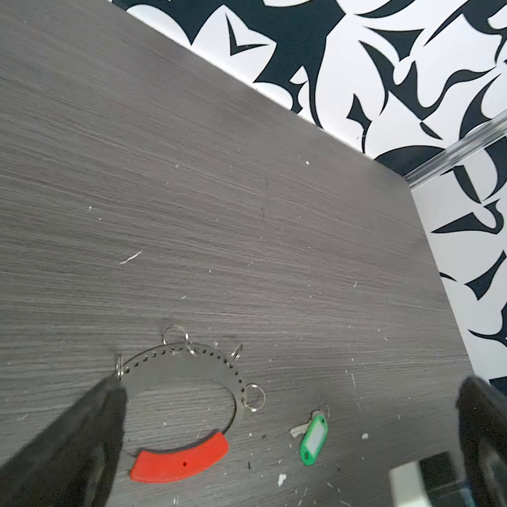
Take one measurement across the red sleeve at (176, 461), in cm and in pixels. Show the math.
Actual size ≈ 8.0 cm
Endpoints: (130, 473), (228, 449)
Apparent size = sqrt((228 - 130)^2 + (473 - 449)^2) = 101 px
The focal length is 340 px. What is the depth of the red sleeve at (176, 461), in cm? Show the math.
Depth = focal length * actual size / apparent size = 340 * 8.0 / 101 = 26.9 cm
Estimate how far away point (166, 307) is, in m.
0.324
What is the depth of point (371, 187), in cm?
75.2
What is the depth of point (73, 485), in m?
0.078
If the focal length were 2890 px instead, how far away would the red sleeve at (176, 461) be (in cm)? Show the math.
Depth = focal length * actual size / apparent size = 2890 * 8.0 / 101 = 228.9 cm
